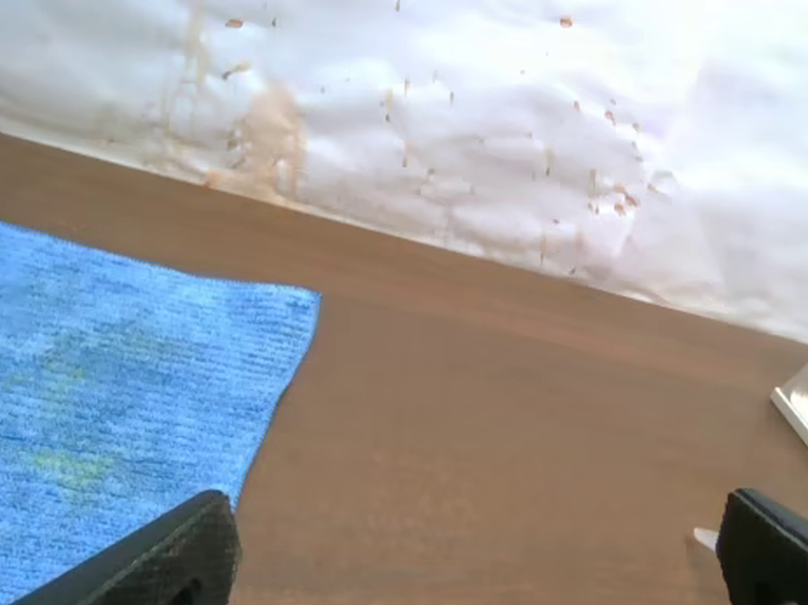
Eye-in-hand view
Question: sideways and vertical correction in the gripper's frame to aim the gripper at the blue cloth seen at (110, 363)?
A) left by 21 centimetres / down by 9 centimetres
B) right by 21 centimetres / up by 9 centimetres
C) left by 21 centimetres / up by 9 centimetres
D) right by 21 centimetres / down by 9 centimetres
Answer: A

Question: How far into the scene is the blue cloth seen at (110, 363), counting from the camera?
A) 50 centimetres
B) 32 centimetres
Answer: B

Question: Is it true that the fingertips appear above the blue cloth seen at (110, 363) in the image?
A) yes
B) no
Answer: B

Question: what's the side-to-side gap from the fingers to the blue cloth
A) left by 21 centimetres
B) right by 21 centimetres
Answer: A

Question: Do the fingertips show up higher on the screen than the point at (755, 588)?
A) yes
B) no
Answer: A

